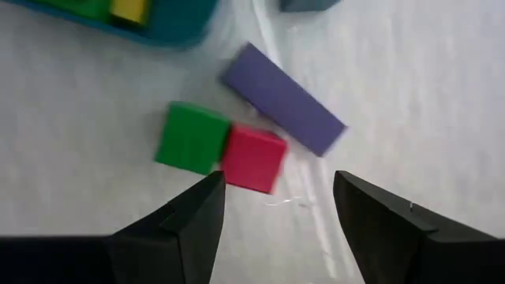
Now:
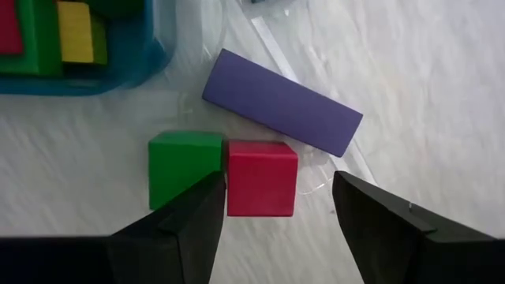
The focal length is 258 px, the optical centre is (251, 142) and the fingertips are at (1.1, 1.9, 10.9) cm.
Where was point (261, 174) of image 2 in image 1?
[255, 152]
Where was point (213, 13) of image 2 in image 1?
[247, 12]
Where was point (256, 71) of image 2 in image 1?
[271, 68]
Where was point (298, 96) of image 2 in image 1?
[299, 98]
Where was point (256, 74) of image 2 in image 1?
[271, 71]
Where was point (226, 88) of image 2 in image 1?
[243, 76]
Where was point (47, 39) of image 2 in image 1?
out of view
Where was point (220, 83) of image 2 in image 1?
[242, 71]
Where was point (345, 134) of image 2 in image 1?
[327, 139]
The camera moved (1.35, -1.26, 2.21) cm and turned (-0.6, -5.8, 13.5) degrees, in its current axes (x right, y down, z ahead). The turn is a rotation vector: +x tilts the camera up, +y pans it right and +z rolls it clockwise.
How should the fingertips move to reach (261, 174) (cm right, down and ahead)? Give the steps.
Same point in image 1: (255, 152)
Lens distortion: small
Corrected for the turn = (255, 152) rotated by (0.6, 5.8, -13.5) degrees = (283, 145)
Shift in y = 145 − 174 = -29 px
Pixels from centre = 145 − 142 = 3 px
Depth = (focal length × move down − pixels from centre × move ahead) ÷ shift = (258 × (-1.26) − 3 × 2.21) ÷ (-29) = (-325.08 − 6.63) ÷ (-29) = -331.71 ÷ (-29) = 11.4 cm
Right of the camera = (x − centre x) × depth ÷ focal length = (261 − 251) × 11.4 ÷ 258 = 0.4 cm
Down from the camera = (y − centre y) × depth ÷ focal length = (174 − 142) × 11.4 ÷ 258 = 1.4 cm
Offset = (right, down, depth) − fingertips = (0.4, 1.4, 11.4) − (1.1, 1.9, 10.9) = (-0.7, -0.5, 0.5) cm
Between the fingers? maybe
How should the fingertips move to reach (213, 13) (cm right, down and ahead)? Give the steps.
Same point in image 1: (247, 12)
Lens distortion: small
Corrected for the turn = (247, 12) rotated by (0.6, 5.8, -13.5) degrees = (242, 10)
Shift in x = 242 − 213 = 29 px
Pixels from centre = 242 − 251 = -9 px
Depth = (focal length × move right − pixels from centre × move ahead) ÷ shift = (258 × 1.35 − (-9) × 2.21) ÷ 29 = (348.3 − (-19.89)) ÷ 29 = 368.19 ÷ 29 = 12.7 cm
Right of the camera = (x − centre x) × depth ÷ focal length = (213 − 251) × 12.7 ÷ 258 = -1.9 cm
Down from the camera = (y − centre y) × depth ÷ focal length = (13 − 142) × 12.7 ÷ 258 = -6.3 cm
Offset = (right, down, depth) − fingertips = (-1.9, -6.3, 12.7) − (1.1, 1.9, 10.9) = (-3.0, -8.2, 1.8) cm
Between the fingers? no
